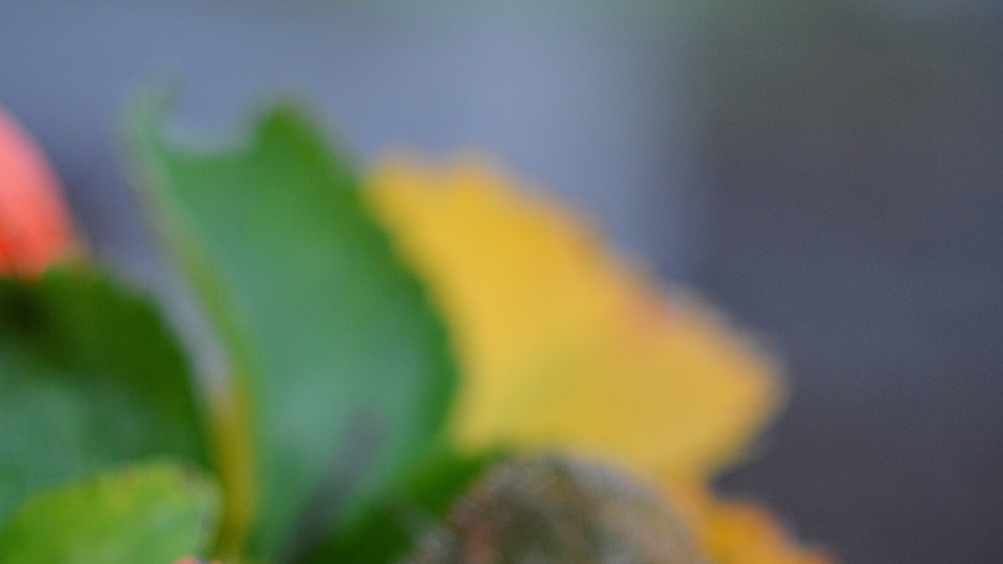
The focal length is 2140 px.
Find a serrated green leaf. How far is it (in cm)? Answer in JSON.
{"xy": [300, 325], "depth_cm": 24.9}
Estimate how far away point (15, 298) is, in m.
0.23
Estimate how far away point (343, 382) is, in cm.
25.0
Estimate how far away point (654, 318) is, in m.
0.29
